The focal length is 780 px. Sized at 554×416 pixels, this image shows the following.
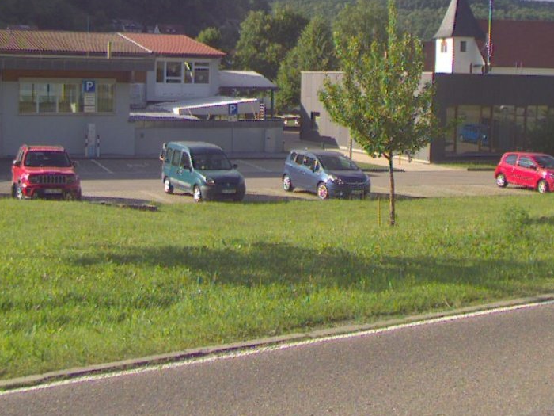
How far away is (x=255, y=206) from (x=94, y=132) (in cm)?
1855

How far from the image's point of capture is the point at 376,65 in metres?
14.9

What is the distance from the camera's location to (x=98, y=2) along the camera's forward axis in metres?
37.6

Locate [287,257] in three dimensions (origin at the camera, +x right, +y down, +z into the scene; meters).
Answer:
(0.11, 0.58, 9.87)

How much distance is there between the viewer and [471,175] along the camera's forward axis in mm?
35688

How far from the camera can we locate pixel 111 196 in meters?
22.1

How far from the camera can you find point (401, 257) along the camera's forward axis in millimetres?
10371

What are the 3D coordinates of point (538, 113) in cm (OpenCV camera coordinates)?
(1500, -535, 4694)

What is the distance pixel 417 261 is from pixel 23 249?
5000mm

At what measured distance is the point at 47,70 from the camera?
37.2m

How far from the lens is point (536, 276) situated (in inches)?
318

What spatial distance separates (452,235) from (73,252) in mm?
5749

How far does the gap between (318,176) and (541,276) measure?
19434 mm

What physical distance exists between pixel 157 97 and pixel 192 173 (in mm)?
34209

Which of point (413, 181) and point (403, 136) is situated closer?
point (403, 136)

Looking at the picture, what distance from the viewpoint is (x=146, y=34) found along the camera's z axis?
61519 millimetres

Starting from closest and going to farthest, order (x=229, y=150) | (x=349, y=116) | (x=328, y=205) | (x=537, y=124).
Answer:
(x=349, y=116), (x=328, y=205), (x=229, y=150), (x=537, y=124)

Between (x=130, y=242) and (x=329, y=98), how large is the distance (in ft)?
21.6

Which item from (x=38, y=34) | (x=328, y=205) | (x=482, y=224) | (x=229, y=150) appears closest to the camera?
(x=482, y=224)

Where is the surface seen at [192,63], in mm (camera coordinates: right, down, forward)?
(-7004, -11404, 63356)

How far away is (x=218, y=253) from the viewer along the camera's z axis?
1013 cm

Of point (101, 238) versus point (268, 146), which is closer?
point (101, 238)
